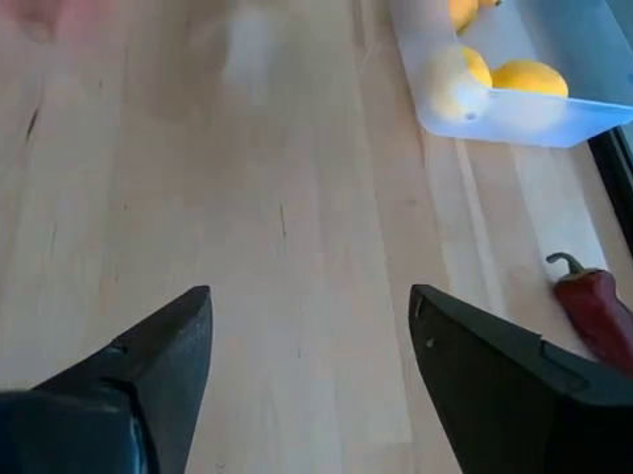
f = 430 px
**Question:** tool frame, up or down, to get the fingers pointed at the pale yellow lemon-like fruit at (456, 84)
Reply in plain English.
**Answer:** In the gripper's own frame, pointing straight at the pale yellow lemon-like fruit at (456, 84) requires the gripper to move up.

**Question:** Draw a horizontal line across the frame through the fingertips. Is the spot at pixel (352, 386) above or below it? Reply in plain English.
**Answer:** In the frame, the spot at pixel (352, 386) is below the fingertips.

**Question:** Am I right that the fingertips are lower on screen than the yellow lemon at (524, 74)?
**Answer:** Yep.

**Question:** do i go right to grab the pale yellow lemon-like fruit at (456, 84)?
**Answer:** yep

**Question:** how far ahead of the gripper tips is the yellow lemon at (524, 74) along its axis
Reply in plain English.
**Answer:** 279 mm or so.

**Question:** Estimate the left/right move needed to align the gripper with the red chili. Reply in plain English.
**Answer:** Best guess: 229 mm right.

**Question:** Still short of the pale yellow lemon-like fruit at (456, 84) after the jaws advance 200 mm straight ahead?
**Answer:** yep

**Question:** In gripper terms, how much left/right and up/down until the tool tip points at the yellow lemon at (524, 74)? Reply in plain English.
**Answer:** 201 mm right and 57 mm up in the gripper's frame.

